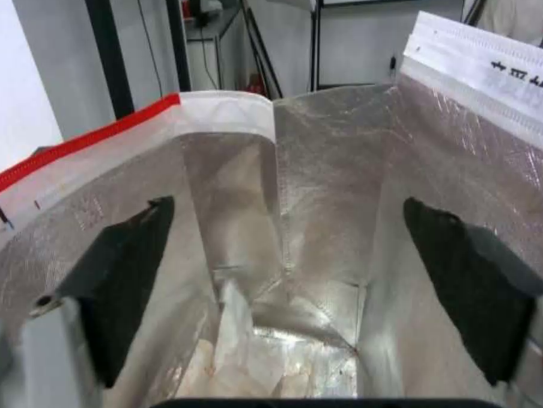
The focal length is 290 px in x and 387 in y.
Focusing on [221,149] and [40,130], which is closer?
[221,149]

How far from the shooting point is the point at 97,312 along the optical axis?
0.071 meters

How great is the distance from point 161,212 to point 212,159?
0.170 meters

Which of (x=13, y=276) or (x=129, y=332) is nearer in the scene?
(x=129, y=332)

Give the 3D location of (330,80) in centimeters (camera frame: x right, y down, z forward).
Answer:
(56.6, -88.2, 282.2)

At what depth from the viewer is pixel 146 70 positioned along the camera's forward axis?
111.1cm

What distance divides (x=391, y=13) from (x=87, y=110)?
2581 mm

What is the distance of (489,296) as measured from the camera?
0.083 m

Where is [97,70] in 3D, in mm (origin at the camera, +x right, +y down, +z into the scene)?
(-485, -278, 803)

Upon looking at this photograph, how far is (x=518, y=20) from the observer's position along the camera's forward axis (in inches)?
56.05

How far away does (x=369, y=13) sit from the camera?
8.412ft

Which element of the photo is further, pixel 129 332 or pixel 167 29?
pixel 167 29

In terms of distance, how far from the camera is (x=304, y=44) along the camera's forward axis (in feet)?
8.817

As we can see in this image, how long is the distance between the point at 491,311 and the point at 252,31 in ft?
8.699

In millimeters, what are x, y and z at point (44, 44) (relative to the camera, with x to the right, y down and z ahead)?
(-506, -265, 641)

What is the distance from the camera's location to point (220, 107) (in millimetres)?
256

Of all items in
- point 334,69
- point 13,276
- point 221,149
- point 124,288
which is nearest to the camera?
point 124,288

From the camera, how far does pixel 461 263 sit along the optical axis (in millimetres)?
94

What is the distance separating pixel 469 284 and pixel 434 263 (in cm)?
1.7

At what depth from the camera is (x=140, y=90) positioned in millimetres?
1083

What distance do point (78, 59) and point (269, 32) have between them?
220.7cm

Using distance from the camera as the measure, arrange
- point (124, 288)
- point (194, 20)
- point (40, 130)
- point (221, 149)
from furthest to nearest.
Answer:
point (194, 20), point (40, 130), point (221, 149), point (124, 288)

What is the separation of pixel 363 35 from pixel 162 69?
2.049 meters
